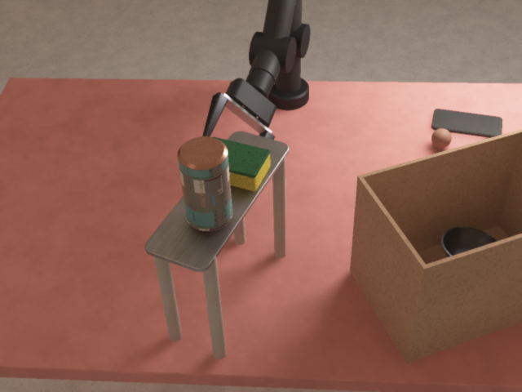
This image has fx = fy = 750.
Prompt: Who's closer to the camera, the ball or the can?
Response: the can

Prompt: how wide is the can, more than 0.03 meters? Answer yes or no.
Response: yes

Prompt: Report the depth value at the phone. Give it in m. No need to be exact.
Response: approx. 1.6 meters

